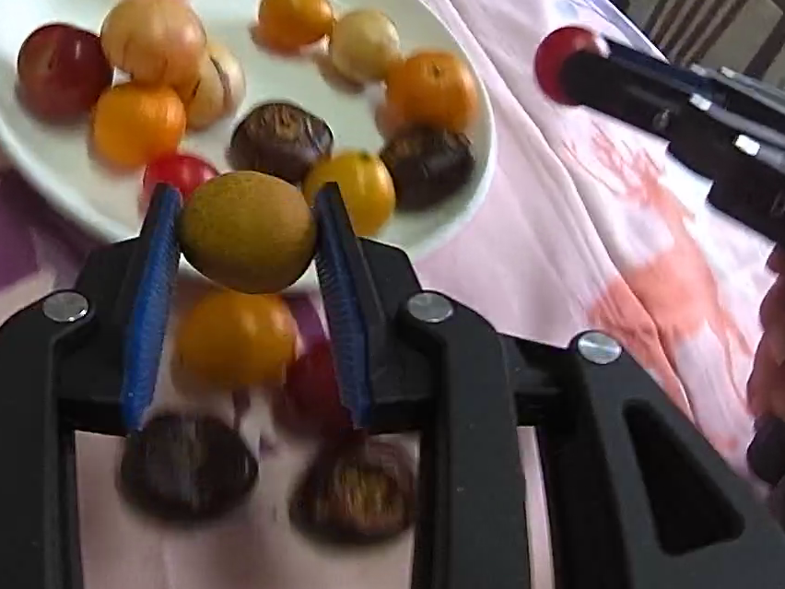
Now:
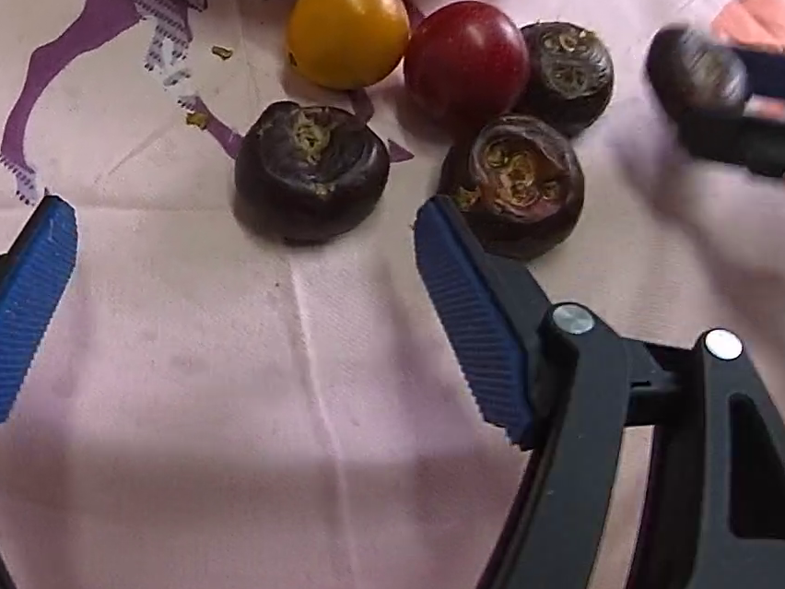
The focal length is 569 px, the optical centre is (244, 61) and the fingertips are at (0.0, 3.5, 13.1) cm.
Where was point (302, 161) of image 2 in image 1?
[180, 471]
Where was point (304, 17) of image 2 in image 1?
[198, 329]
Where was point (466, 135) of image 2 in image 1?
[330, 449]
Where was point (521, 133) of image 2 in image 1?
[378, 460]
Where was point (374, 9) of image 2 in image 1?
[265, 328]
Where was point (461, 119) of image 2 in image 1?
[328, 435]
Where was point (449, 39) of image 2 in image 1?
[329, 370]
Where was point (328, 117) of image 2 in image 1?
[207, 431]
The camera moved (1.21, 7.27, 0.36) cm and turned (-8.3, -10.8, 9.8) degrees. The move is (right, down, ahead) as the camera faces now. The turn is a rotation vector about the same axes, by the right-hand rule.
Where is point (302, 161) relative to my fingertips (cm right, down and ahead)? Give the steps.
Same point in image 1: (180, 471)
Lens distortion: too large to triangulate
Estimated depth ≈ 14.3 cm
Right of the camera = (x − centre x) × depth ÷ focal length = (302 − 244) × 14.3 ÷ 569 = 1.5 cm
Down from the camera = (y − centre y) × depth ÷ focal length = (161 − 61) × 14.3 ÷ 569 = 2.5 cm
Offset = (right, down, depth) − fingertips = (1.5, 2.5, 14.3) − (0.0, 3.5, 13.1) = (1.5, -1.0, 1.2) cm
Between the fingers? maybe
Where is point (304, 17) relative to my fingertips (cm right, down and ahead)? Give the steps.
Same point in image 1: (198, 329)
Lens distortion: too large to triangulate
Estimated depth ≈ 17.0 cm
Right of the camera = (x − centre x) × depth ÷ focal length = (304 − 244) × 17.0 ÷ 569 = 1.8 cm
Down from the camera = (y − centre y) × depth ÷ focal length = (17 − 61) × 17.0 ÷ 569 = -1.3 cm
Offset = (right, down, depth) − fingertips = (1.8, -1.3, 17.0) − (0.0, 3.5, 13.1) = (1.8, -4.8, 3.9) cm
Between the fingers? no
